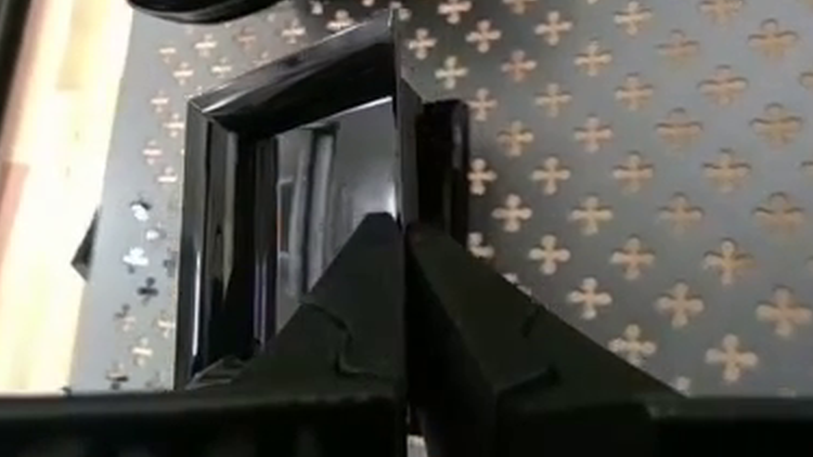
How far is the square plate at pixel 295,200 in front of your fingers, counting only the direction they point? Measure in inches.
approximately 1.7 inches
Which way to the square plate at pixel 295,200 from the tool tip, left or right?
left
